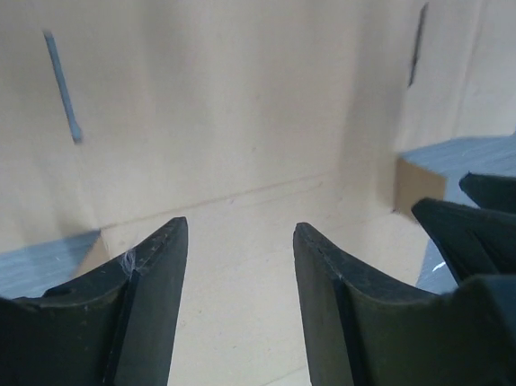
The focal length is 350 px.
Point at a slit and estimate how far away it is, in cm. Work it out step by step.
Position in the image: (63, 83)
Opposite edges: (47, 31), (79, 143)
Span in the image = sqrt((79 - 47)^2 + (143 - 31)^2) = 116 px
Physical span ≈ 6.2 cm
Depth = focal length * physical span / span in the image = 350 * 6.2 / 116 = 18.7 cm
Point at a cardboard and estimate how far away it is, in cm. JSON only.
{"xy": [225, 127], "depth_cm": 24.0}
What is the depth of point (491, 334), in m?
0.04
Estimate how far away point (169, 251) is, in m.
0.11
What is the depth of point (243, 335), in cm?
33.5
